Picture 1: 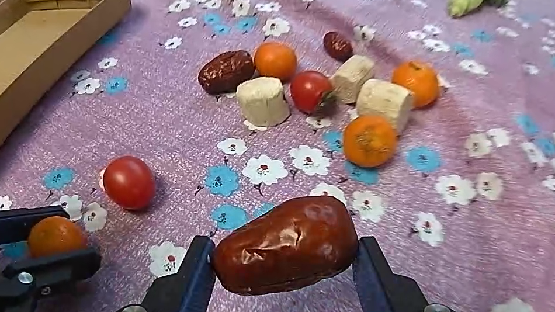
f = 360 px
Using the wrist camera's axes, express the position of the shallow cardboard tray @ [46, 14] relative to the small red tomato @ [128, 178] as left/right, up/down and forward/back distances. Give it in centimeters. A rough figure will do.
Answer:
left 22; up 19; forward 18
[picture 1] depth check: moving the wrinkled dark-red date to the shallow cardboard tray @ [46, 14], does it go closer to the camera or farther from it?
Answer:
farther
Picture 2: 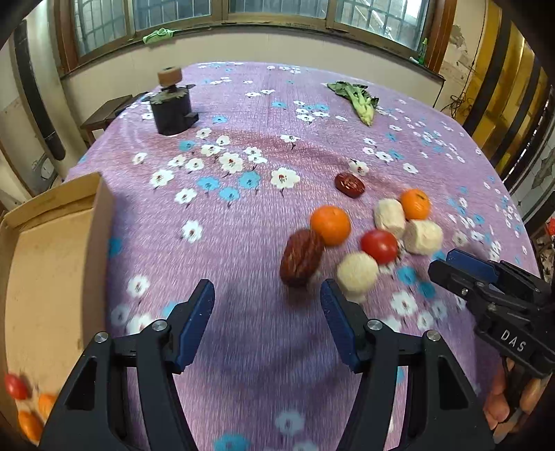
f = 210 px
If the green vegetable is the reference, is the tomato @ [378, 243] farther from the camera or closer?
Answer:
closer
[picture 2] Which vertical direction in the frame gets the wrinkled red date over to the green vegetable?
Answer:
up
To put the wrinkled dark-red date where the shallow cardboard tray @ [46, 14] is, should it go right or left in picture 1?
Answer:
left
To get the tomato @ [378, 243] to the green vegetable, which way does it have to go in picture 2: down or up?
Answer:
up
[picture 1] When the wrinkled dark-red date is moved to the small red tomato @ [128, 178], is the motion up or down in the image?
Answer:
up
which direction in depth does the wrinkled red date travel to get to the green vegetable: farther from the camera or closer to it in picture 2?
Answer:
farther
